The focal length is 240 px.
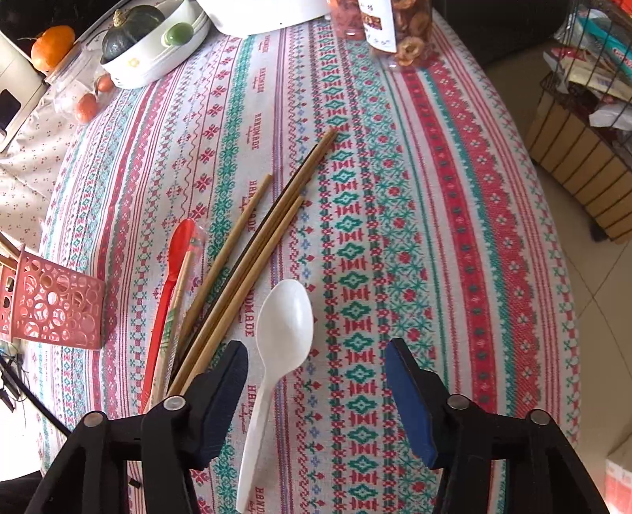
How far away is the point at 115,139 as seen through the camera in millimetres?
290

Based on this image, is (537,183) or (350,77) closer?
(537,183)

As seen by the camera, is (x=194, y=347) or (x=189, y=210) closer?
(x=194, y=347)

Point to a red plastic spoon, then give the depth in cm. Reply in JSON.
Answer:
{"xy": [174, 277], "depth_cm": 20.0}

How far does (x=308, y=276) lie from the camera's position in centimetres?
17.9

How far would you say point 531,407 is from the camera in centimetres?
11.8

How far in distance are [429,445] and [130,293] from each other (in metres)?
0.25

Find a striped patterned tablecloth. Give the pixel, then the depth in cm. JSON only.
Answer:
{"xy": [395, 237], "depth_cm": 17.1}

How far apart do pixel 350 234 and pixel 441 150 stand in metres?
0.09

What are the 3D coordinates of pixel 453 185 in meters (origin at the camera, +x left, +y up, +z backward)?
(-0.087, 0.052, -0.168)

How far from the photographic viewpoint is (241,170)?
217 mm

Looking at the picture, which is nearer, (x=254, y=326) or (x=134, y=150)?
(x=254, y=326)

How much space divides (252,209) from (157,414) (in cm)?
15.9

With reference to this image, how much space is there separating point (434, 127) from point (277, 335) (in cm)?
17.9

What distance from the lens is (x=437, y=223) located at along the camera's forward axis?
0.540ft

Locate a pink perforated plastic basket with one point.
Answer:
[59, 312]

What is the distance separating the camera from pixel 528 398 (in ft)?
0.40

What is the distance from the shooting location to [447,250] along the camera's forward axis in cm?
15.9

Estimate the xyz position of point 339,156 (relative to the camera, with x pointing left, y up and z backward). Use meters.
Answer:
(-0.016, 0.078, -0.198)

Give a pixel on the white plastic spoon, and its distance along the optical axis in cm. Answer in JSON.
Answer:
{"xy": [283, 336], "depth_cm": 16.5}

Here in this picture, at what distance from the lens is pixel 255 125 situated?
227 mm
